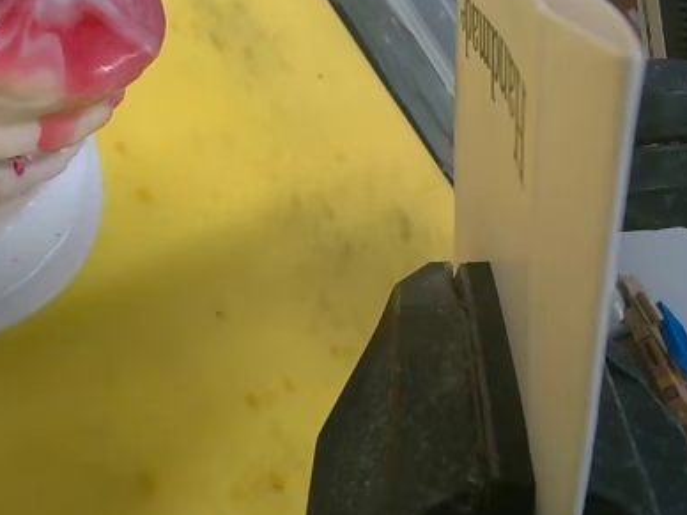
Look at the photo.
the point at (108, 321) further than 3 inches from cam
[A] No
[B] Yes
-> B
Camera distance of the point at (48, 112)?
[A] 1.1 inches
[B] 1.8 inches
[C] 4.9 inches
[D] 3.0 inches
-> C
what is distance of the point at (87, 114) to the camera
[A] 3.5 inches
[B] 5.4 inches
[C] 8.4 inches
-> B
does the point at (0, 243) exceed 3 inches in distance from the camera
[A] Yes
[B] No
-> A
How far into the scene is the point at (39, 20), counting from the camera?
[A] 4.5 inches
[B] 7.5 inches
-> A
